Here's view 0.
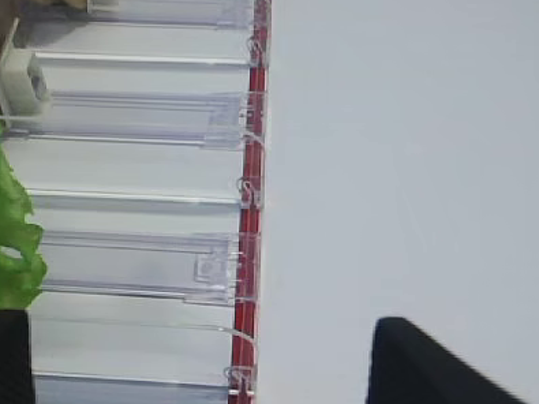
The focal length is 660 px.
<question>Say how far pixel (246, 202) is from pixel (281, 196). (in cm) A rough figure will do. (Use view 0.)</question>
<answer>About 2 centimetres.</answer>
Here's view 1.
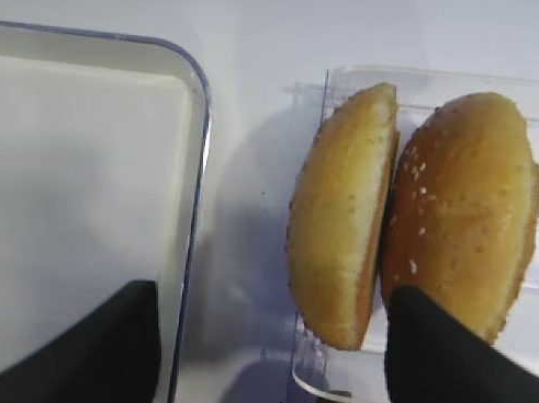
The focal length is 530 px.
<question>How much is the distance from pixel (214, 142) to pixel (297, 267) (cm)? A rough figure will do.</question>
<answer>About 11 centimetres.</answer>
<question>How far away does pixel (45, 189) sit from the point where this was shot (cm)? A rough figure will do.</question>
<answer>About 27 centimetres.</answer>
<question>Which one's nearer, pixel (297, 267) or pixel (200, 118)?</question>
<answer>Pixel (297, 267).</answer>
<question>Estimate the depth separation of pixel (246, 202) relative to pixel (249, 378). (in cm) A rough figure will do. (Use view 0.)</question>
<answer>About 6 centimetres.</answer>
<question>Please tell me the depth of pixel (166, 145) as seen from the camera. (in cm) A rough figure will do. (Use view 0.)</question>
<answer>About 39 centimetres.</answer>
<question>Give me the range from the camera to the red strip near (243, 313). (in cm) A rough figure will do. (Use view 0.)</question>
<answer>About 32 centimetres.</answer>
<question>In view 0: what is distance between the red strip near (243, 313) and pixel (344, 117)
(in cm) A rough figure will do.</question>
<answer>About 15 centimetres.</answer>
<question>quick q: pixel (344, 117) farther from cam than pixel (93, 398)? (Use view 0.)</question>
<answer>Yes.</answer>
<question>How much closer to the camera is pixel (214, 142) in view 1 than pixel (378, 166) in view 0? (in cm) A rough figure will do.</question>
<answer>13 centimetres.</answer>
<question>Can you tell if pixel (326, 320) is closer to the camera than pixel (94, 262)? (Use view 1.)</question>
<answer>Yes.</answer>
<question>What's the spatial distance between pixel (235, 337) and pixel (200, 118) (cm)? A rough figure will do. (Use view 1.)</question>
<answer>About 11 centimetres.</answer>
